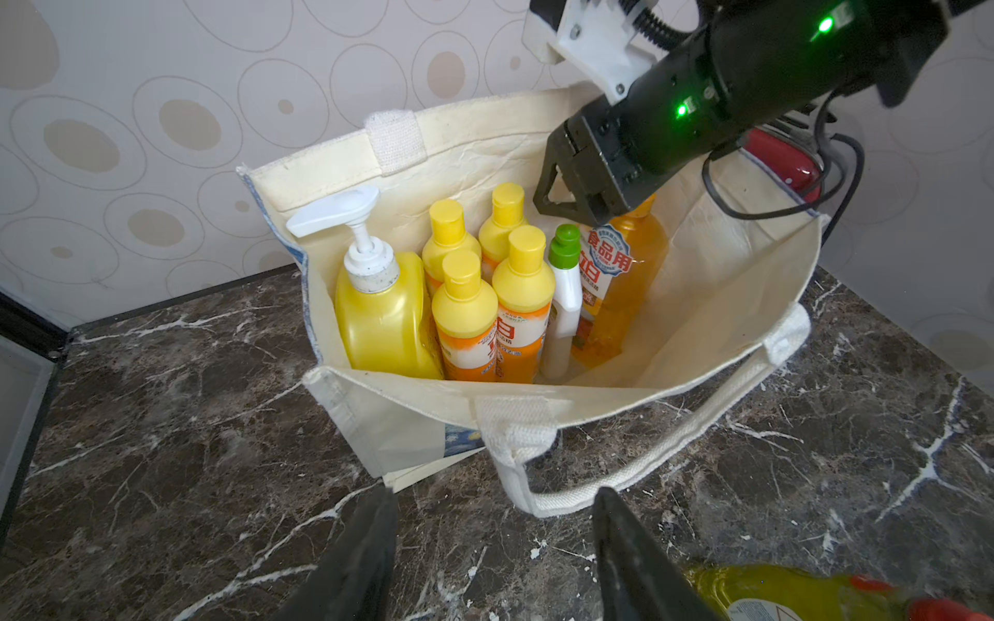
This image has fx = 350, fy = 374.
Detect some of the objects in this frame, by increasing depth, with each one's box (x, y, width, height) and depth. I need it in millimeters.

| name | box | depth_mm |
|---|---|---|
| yellow capped bottle | [287, 186, 156, 193] | 253 |
| yellow capped bottle | [432, 248, 66, 134] | 262 |
| yellow capped bottle | [493, 225, 63, 158] | 276 |
| yellow capped bottle | [421, 199, 60, 98] | 282 |
| yellow capped bottle | [479, 183, 50, 100] | 287 |
| white canvas tote bag | [239, 85, 584, 431] | 293 |
| yellow capped bottle | [573, 196, 96, 171] | 326 |

